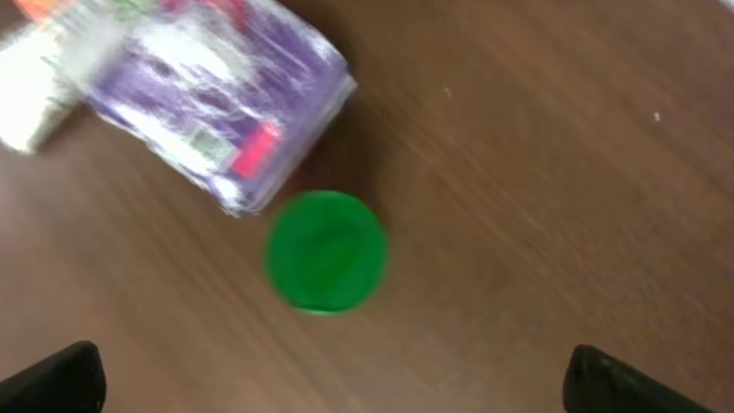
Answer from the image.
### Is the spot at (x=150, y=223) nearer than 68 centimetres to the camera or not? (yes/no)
Yes

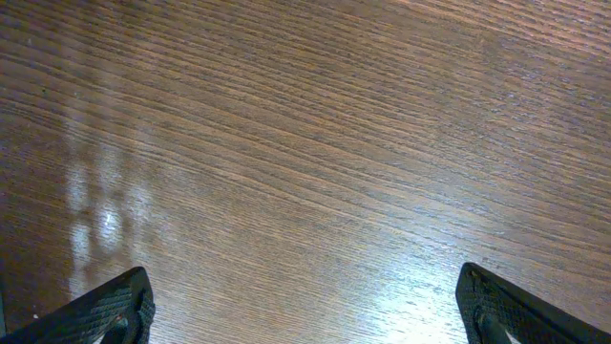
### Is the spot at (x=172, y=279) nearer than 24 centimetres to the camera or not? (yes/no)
Yes

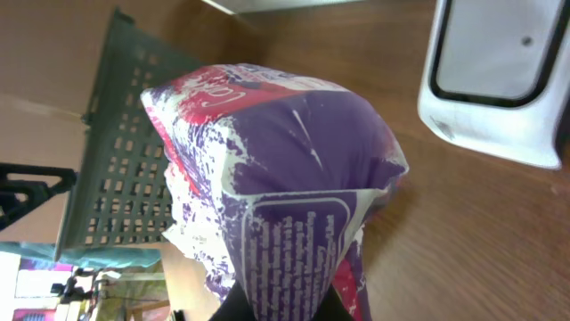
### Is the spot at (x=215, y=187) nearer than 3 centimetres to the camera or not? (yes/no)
No

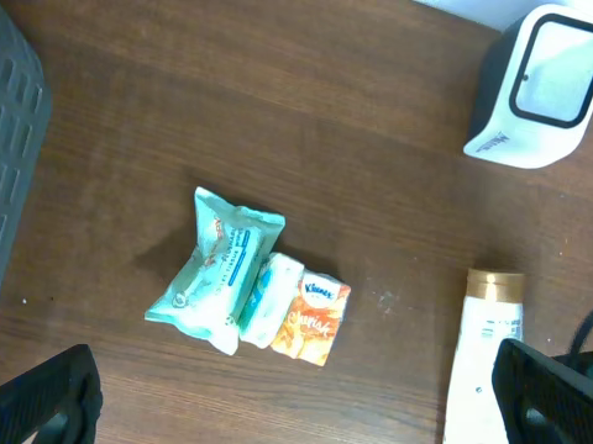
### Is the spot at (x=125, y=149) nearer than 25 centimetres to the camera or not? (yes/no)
No

